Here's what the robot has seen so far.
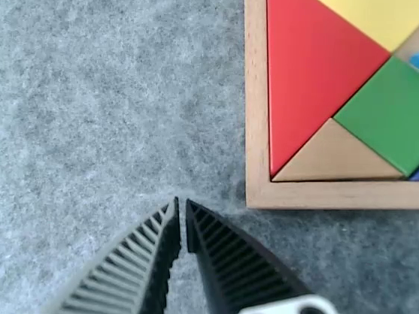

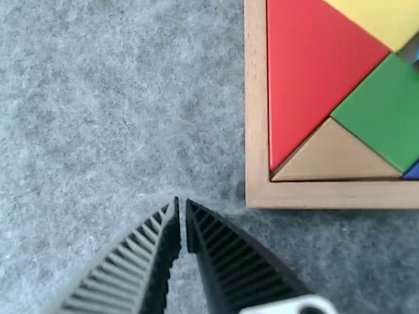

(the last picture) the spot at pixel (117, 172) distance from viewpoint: 159 mm
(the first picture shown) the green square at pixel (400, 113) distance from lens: 131 mm
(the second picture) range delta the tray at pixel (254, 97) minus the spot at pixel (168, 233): 33 mm
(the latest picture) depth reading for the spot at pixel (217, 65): 161 mm
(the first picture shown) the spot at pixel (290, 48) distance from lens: 145 mm
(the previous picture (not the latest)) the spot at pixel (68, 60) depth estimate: 178 mm
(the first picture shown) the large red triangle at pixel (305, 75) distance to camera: 141 mm
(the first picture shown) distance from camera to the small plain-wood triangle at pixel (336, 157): 132 mm
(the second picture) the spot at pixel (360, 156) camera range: 130 mm
